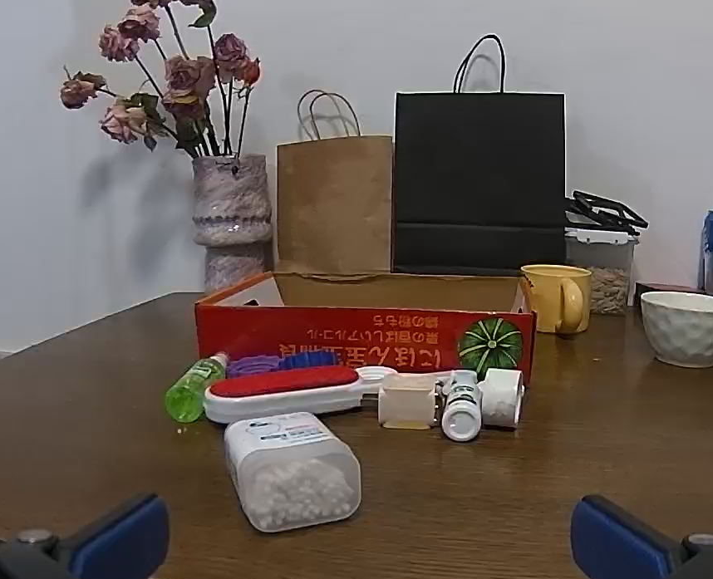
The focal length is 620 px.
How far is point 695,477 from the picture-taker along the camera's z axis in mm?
400

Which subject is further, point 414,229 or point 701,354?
point 414,229

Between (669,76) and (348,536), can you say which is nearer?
(348,536)

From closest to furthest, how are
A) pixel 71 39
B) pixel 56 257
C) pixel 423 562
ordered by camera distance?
pixel 423 562
pixel 71 39
pixel 56 257

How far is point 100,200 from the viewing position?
3.921 feet

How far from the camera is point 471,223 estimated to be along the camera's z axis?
0.904m

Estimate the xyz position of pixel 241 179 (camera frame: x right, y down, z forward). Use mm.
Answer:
(-187, -180, 986)

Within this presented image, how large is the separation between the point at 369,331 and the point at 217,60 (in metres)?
0.536

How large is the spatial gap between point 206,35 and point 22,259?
0.665 metres

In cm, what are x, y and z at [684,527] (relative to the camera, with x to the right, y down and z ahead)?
(21.3, 15.0, 33.9)

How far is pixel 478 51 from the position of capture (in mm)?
952

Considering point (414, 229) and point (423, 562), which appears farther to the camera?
point (414, 229)

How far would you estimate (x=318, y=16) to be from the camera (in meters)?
1.007

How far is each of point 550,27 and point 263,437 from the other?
0.846 meters

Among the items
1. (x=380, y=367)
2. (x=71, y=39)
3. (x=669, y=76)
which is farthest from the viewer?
(x=71, y=39)

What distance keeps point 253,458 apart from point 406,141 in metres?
0.673

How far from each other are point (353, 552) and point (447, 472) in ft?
0.388

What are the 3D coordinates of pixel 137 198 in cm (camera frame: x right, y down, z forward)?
(-43.4, -18.8, 117.1)

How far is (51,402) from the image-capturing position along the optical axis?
1.927 ft

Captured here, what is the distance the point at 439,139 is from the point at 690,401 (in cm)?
53.1

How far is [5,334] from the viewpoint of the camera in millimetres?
1338

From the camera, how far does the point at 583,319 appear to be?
0.760m

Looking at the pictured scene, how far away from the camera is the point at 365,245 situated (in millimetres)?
984
